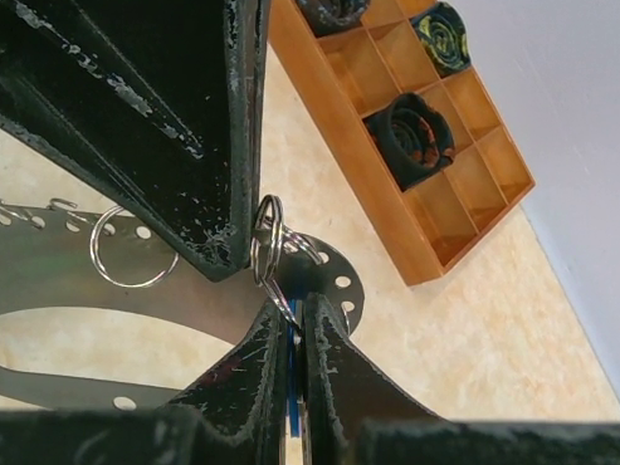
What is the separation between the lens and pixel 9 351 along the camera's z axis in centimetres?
32.8

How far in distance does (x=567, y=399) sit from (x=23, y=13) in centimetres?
74.8

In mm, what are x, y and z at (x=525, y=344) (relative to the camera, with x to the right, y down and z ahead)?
(265, 138, 666)

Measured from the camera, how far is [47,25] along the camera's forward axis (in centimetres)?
10.7

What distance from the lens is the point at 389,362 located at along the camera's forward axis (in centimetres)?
51.7

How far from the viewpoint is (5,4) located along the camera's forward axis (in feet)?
0.329

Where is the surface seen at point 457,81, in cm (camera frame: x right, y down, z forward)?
(18.5, -19.1, 67.9)

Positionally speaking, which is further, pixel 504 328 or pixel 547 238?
pixel 547 238

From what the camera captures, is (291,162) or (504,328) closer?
(291,162)

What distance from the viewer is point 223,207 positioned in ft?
0.433

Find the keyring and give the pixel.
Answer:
(94, 253)

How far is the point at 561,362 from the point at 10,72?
0.739 metres

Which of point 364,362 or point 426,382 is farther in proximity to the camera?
point 426,382

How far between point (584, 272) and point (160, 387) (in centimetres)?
62.7

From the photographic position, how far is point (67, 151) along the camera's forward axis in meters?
0.120

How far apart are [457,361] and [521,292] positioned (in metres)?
0.177

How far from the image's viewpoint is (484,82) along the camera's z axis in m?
0.747

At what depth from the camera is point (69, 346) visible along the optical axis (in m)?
0.350
